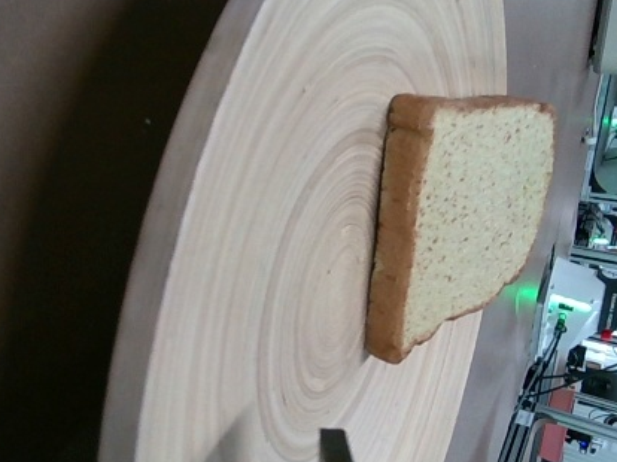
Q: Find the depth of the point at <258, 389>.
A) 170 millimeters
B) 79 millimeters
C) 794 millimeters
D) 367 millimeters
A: A)
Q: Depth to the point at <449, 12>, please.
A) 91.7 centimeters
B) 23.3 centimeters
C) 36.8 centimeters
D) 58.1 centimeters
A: B)
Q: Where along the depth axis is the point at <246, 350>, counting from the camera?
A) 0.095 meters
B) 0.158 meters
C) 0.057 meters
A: B)
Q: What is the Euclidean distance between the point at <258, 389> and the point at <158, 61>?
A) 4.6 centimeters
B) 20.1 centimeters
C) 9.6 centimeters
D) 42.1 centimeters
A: C)
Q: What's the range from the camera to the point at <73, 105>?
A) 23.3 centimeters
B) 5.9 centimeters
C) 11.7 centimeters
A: C)
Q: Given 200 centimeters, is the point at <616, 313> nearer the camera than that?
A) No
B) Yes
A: B)
